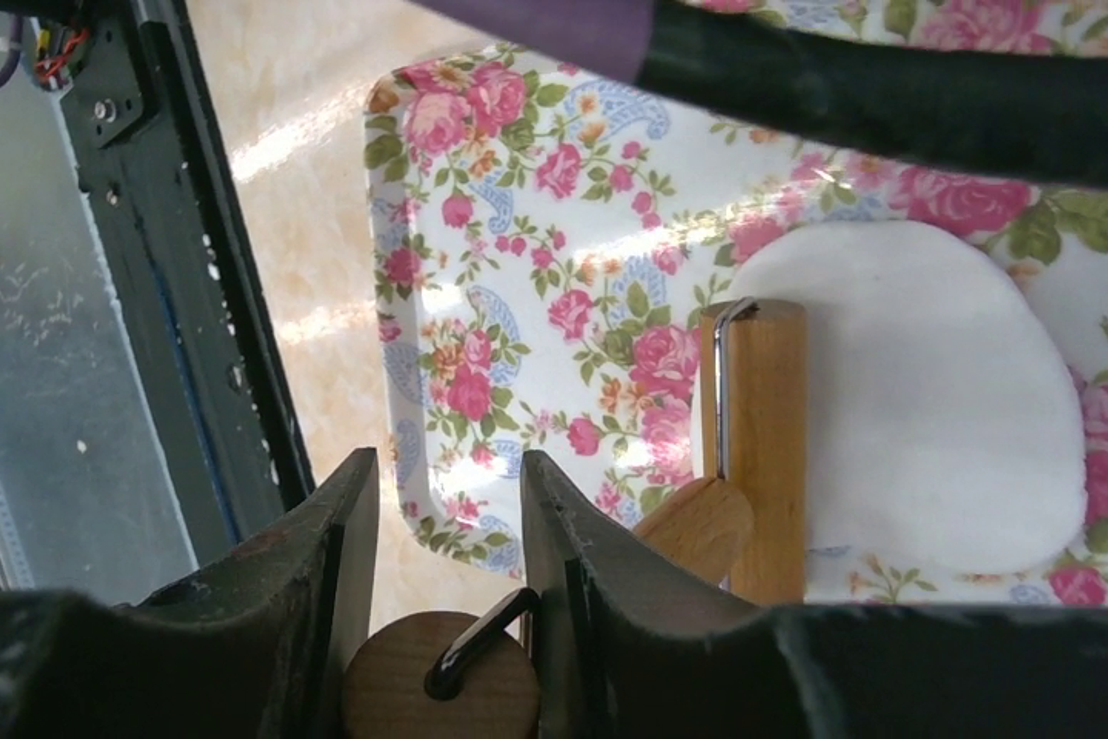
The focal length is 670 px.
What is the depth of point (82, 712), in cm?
3.7
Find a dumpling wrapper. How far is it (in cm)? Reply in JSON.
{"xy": [944, 416], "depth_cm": 19.0}
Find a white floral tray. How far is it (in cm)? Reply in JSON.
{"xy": [577, 200], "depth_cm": 24.6}
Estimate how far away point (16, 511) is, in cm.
67.4
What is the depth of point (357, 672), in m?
0.10
